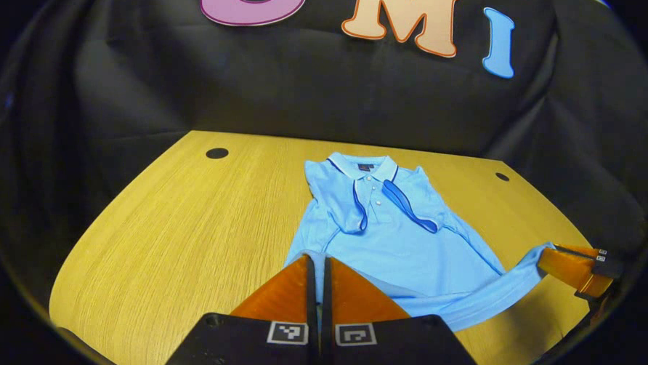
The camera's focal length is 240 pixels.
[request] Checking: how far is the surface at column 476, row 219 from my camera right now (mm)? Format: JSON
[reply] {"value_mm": 367}
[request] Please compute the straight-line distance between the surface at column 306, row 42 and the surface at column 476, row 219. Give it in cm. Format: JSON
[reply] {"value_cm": 57.0}
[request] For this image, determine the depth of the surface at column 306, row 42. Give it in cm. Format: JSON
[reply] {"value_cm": 45.6}
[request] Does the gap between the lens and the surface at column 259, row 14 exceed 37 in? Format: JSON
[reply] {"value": false}
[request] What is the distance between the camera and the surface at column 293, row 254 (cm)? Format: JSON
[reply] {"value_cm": 27.2}
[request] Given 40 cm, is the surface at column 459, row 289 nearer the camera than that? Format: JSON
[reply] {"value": true}
